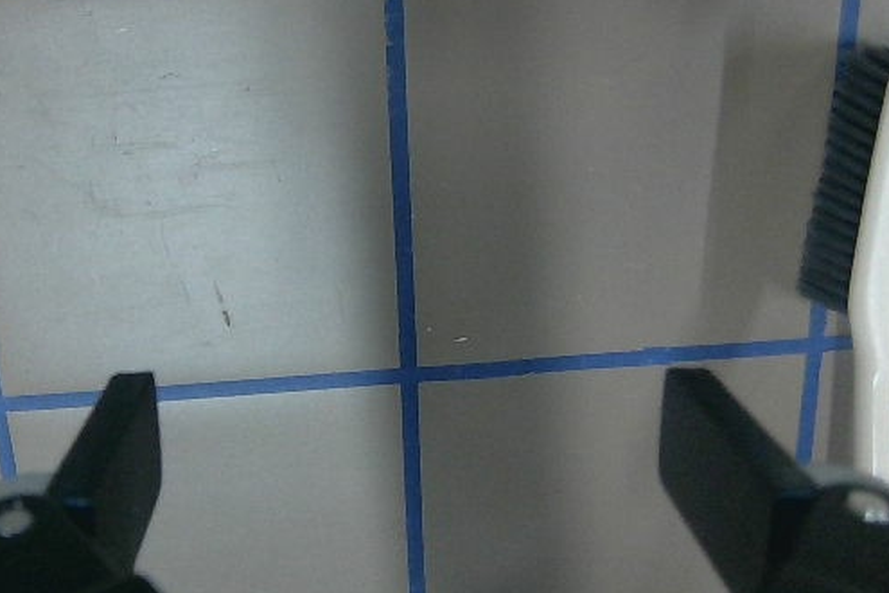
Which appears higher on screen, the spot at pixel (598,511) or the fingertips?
the fingertips
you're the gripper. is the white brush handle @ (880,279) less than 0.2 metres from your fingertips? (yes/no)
no
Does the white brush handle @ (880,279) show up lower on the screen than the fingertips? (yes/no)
no
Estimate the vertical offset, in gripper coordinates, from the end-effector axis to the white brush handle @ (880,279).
0.068 metres down
